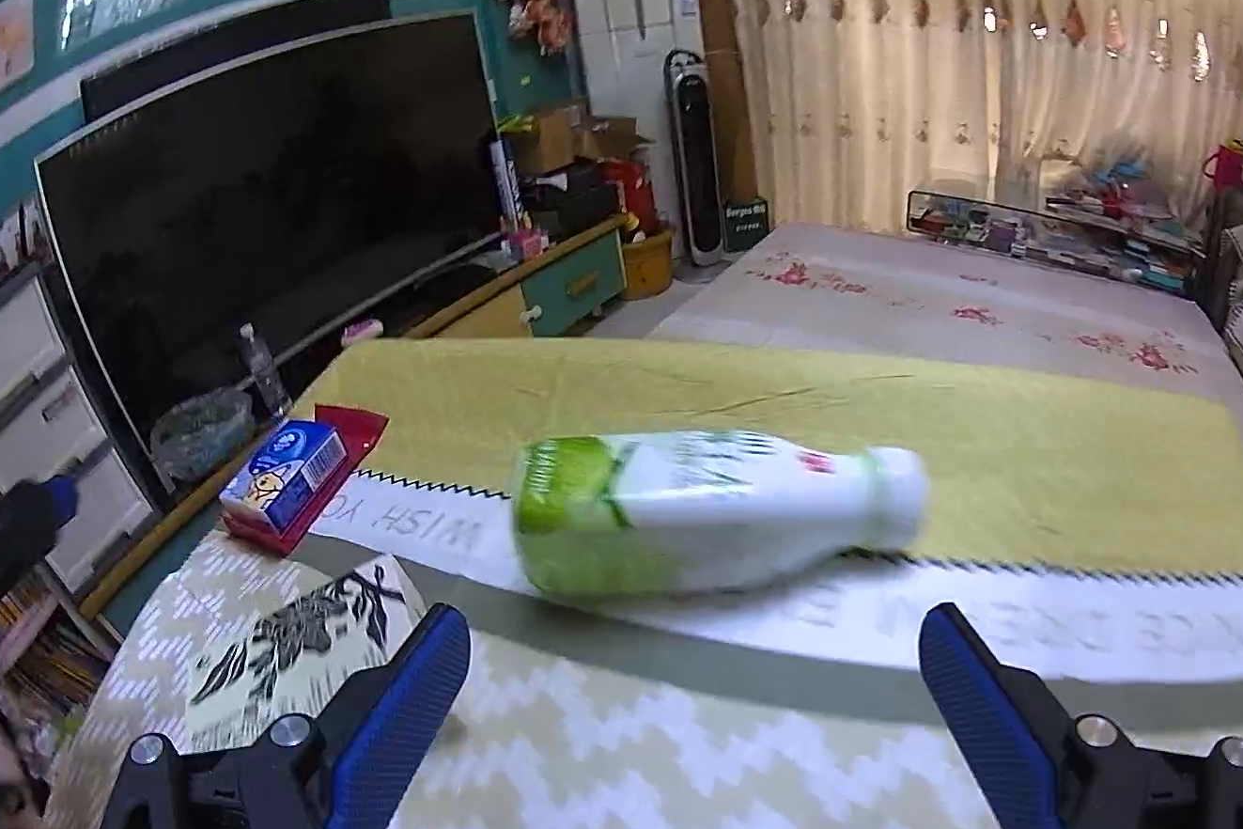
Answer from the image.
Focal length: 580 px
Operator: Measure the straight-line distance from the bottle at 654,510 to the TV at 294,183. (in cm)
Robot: 166.9
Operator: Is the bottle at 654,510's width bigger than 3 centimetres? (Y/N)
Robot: Y
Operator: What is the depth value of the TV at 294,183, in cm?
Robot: 119.4
